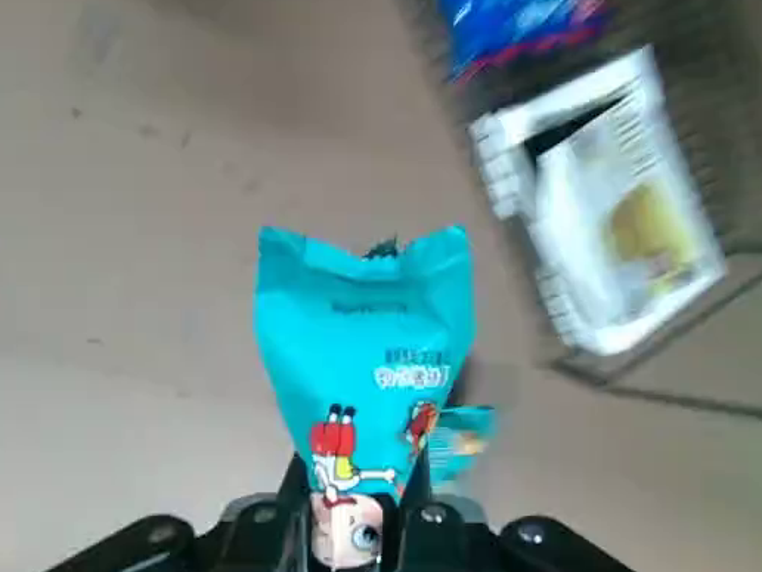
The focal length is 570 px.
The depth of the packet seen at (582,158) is 32 cm.
